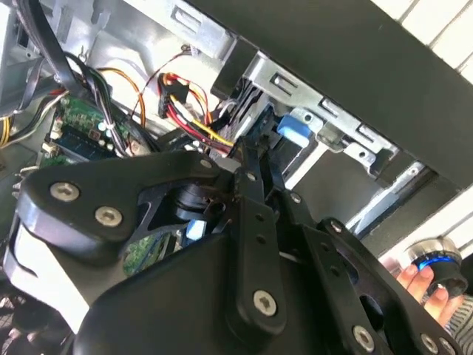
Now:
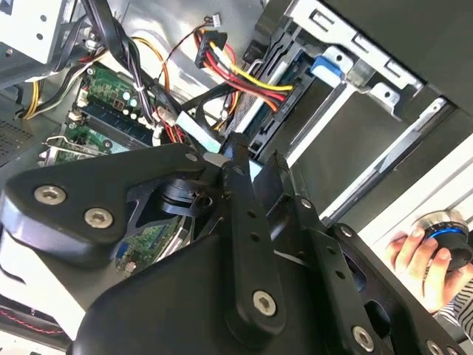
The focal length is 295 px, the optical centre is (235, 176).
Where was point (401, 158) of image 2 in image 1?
[378, 222]
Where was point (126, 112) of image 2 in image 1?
[102, 143]
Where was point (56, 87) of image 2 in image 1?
[30, 116]
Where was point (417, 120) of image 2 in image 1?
[395, 183]
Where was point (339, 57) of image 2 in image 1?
[308, 117]
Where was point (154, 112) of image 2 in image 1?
[128, 148]
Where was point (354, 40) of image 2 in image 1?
[321, 104]
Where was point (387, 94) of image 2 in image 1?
[362, 154]
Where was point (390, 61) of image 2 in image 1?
[362, 125]
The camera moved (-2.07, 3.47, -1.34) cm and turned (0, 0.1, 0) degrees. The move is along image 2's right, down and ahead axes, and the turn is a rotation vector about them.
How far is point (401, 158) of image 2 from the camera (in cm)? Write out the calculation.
Same point in image 1: (378, 222)
Lens distortion: small
Without the rotation = (378, 222) rotated by (0, -0.1, 0) degrees = (377, 222)
Parallax in y = 222 − 158 = 64 px
Pixels from centre = 222 − 176 = 46 px
Depth = (focal length × move down − pixels from centre × move ahead) ÷ parallax = (295 × 3.47 − 46 × (-1.34)) ÷ 64 = (1023.65 − (-61.64)) ÷ 64 = 1085.29 ÷ 64 = 17.0 cm
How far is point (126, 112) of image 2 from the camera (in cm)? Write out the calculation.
Same point in image 1: (102, 143)
Lens distortion: small
Without the rotation = (102, 143) rotated by (0, -0.1, 0) degrees = (101, 143)
Parallax in y = 143 − 112 = 31 px
Pixels from centre = 143 − 176 = -33 px
Depth = (focal length × move down − pixels from centre × move ahead) ÷ parallax = (295 × 3.47 − (-33) × (-1.34)) ÷ 31 = (1023.65 − 44.22) ÷ 31 = 979.43 ÷ 31 = 31.6 cm
